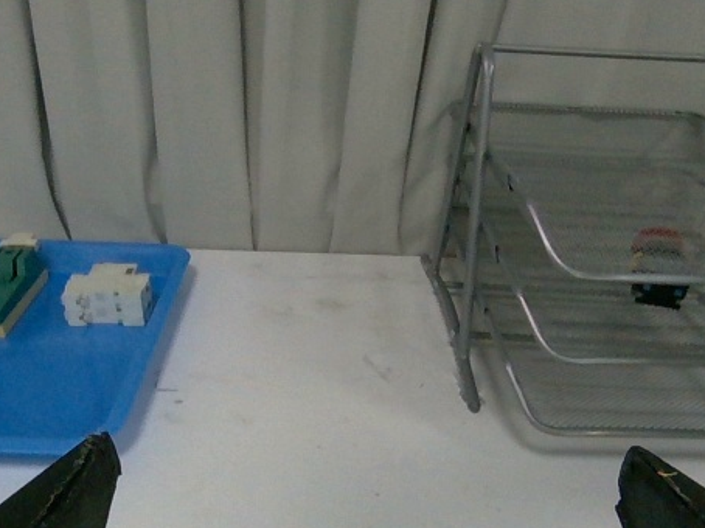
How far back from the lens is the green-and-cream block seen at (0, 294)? Looks like 60.4 centimeters.
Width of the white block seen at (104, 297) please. That'd be about 8.4 centimeters.
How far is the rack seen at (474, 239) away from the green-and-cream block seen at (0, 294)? They're about 45.0 centimeters apart.
